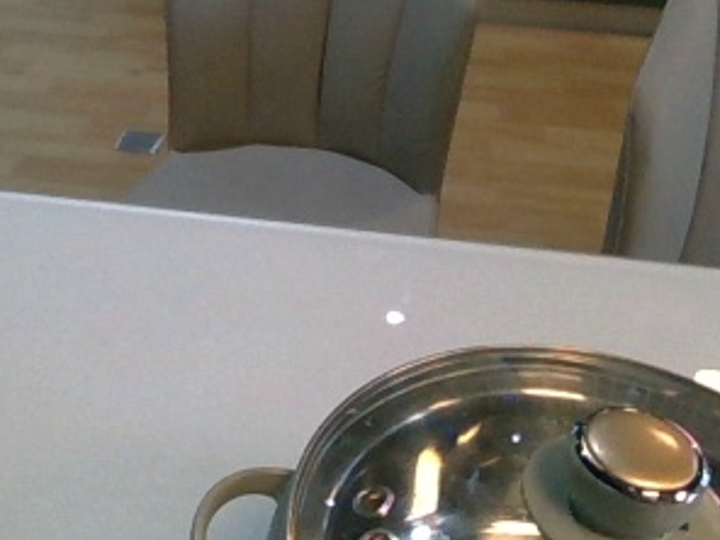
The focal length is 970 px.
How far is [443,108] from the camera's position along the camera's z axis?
1.419m

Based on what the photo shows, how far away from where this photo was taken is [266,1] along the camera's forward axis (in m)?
1.424

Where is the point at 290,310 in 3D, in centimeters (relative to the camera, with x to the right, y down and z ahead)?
(-5.3, 3.0, 73.2)

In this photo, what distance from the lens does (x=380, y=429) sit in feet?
1.385

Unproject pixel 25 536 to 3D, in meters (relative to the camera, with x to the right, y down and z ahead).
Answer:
(-0.184, 0.147, 0.524)

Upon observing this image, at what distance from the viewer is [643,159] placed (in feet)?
3.840

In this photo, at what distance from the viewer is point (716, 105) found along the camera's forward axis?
3.867 feet

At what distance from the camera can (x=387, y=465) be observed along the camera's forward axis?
16.32 inches

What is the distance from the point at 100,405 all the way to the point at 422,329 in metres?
0.241

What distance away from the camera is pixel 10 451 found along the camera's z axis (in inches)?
22.77

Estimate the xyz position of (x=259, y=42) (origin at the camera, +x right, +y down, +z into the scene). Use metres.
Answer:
(-0.154, -0.346, 1.458)

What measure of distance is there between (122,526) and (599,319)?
0.396 m

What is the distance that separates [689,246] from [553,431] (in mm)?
872

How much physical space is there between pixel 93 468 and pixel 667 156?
83.0 cm

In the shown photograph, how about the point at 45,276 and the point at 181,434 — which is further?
the point at 45,276

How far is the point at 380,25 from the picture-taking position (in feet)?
4.628

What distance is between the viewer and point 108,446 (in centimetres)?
59.2

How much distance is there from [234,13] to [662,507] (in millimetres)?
1222

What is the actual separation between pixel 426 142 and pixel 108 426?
3.049 ft
